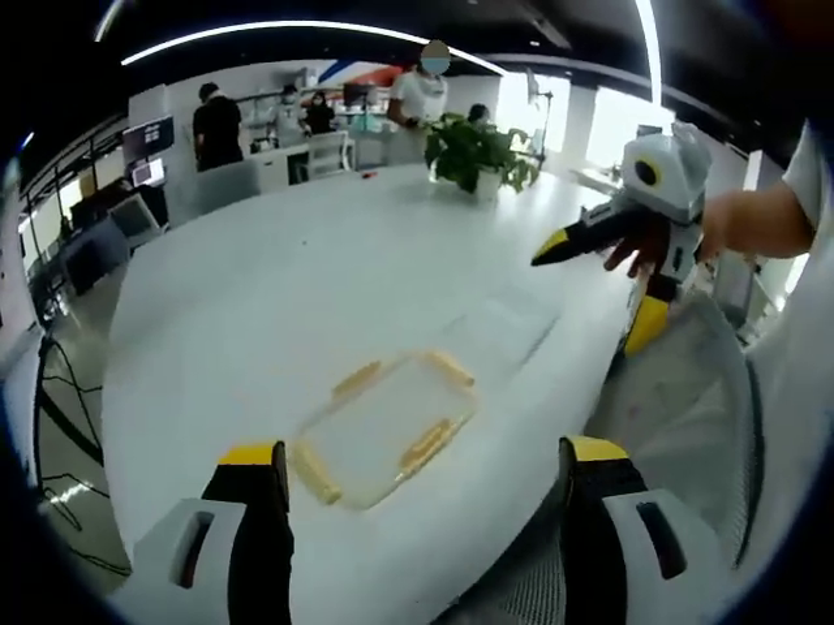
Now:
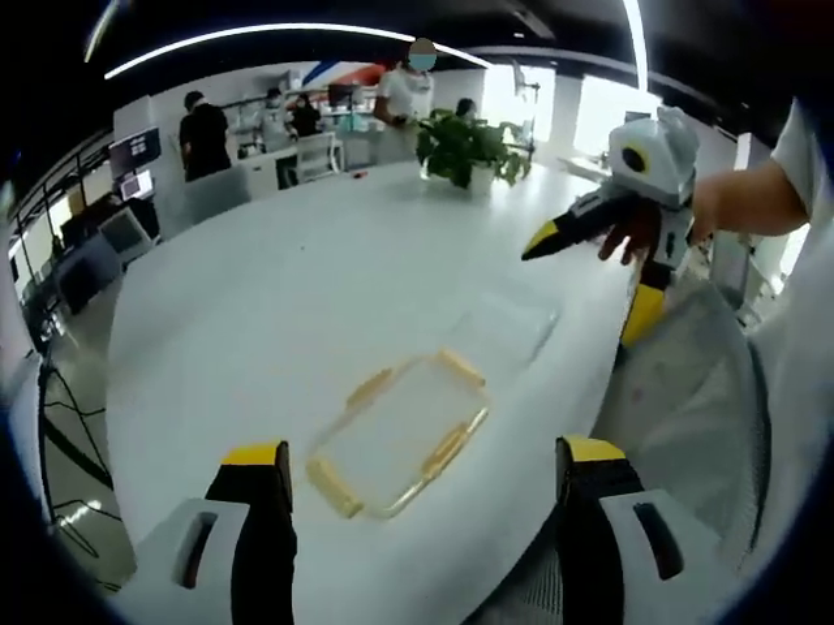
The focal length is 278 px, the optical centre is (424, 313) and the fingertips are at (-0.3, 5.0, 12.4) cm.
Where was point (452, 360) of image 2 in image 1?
[443, 361]
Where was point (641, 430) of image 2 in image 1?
[636, 442]
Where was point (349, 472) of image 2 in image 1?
[331, 461]
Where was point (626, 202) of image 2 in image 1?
[637, 215]
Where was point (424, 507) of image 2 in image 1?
[403, 501]
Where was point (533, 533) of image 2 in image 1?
[513, 535]
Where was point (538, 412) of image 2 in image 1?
[526, 414]
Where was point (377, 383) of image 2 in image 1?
[365, 376]
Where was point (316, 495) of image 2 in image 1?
[297, 482]
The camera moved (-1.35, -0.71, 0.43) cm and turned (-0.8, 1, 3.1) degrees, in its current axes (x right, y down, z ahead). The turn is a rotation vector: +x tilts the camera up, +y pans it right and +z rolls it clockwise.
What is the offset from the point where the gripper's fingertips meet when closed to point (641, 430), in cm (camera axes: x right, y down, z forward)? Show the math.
In image 1: (636, 442)
Lens distortion: too large to triangulate
Depth ≈ 21.3 cm
Right of the camera ≈ 23.8 cm
Down from the camera ≈ 12.8 cm
From the fingertips = (right, down, depth) - fingertips = (23.8, 12.8, 21.3) - (-0.3, 5.0, 12.4) = (24.1, 7.8, 8.9) cm
Would closing now pinch that exact spot? no
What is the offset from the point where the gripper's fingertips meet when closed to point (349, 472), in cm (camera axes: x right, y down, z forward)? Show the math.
In image 1: (331, 461)
Lens distortion: significant, but it mostly cancels in the depth
Without the rotation = (331, 461) rotated by (0.8, -1, -3.1) degrees = (334, 462)
Parallax in x = 334 - 349 = -15 px
Pixels from centre = 334 - 424 = -90 px
Depth = (focal length · move right - pixels from centre · move ahead) / parallax = (278 · (-1.35) - (-90) · 0.43) / (-15) = (-375.3 - (-38.7)) / (-15) = -336.6 / (-15) = 22.4 cm
Right of the camera ≈ -7.1 cm
Down from the camera ≈ 15.0 cm
From the fingertips = (right, down, depth) - fingertips = (-7.1, 15.0, 22.4) - (-0.3, 5.0, 12.4) = (-6.8, 10.0, 10.0) cm
Would closing now pinch that exact spot? no
